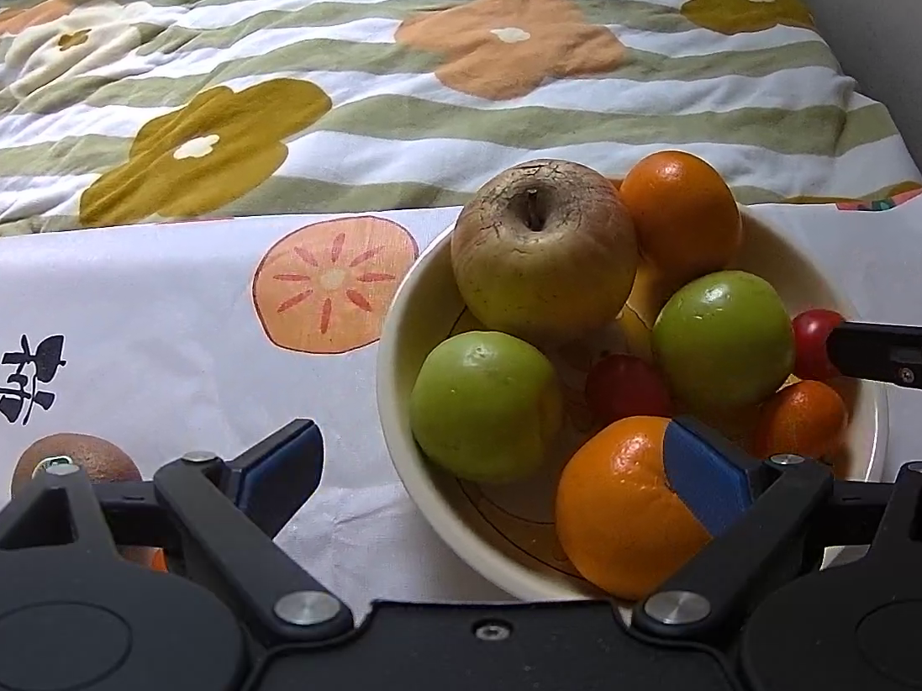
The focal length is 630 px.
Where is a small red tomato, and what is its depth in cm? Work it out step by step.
Position in the image: (622, 387)
Edge pixels: (585, 393), (662, 381)
Span in the image = sqrt((662 - 585)**2 + (393 - 381)**2) = 78 px
Actual span ~ 2.9 cm
Depth = focal length * actual span / span in the image = 630 * 2.9 / 78 = 23.4 cm
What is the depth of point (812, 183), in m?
0.598
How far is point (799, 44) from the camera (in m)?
0.729
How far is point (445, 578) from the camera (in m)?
0.205
